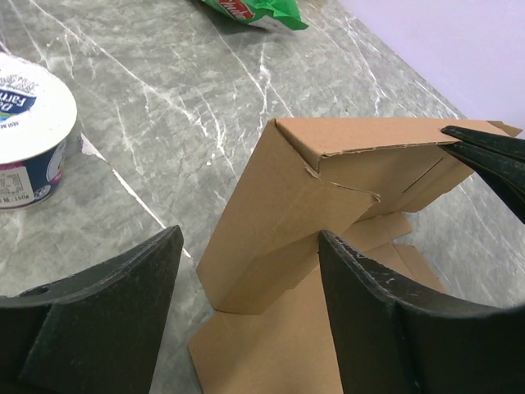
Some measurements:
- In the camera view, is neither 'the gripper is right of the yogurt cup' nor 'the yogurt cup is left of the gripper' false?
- Yes
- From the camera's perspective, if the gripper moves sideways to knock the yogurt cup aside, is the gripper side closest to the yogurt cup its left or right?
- Left
